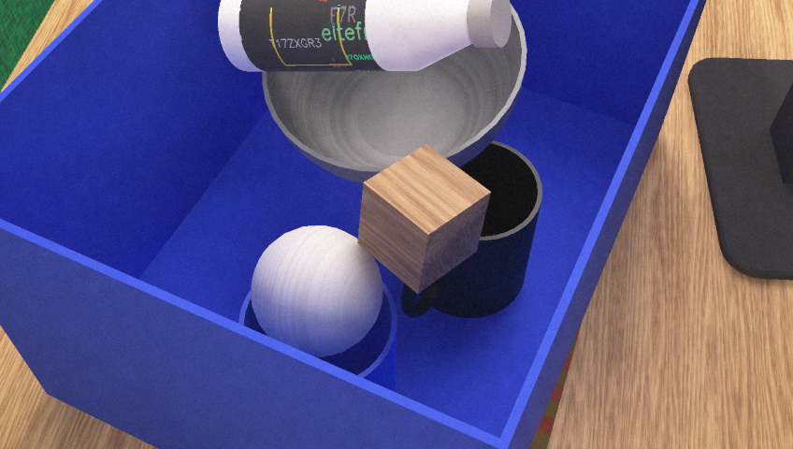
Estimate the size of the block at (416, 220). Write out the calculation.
Real size: about 6.4 cm
Edges: (381, 262), (460, 169)
Size in the image = sqrt((460 - 381)^2 + (262 - 169)^2) = 122 px
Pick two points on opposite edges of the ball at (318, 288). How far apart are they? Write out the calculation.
Real size: about 6.9 cm
Edges: (258, 262), (377, 315)
Size in the image = sqrt((377 - 258)^2 + (315 - 262)^2) = 130 px
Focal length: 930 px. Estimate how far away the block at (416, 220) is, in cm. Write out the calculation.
Distance = focal length * real size / size in the image = 930 * 6.4 / 122 = 48.8 cm
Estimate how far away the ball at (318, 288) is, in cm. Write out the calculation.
Distance = focal length * real size / size in the image = 930 * 6.9 / 130 = 49.4 cm
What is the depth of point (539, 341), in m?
0.632
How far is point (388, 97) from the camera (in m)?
0.627
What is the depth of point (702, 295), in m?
0.658
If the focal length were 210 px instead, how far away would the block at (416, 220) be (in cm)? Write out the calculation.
Distance = focal length * real size / size in the image = 210 * 6.4 / 122 = 11.0 cm
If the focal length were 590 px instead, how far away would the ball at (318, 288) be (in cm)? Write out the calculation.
Distance = focal length * real size / size in the image = 590 * 6.9 / 130 = 31.3 cm
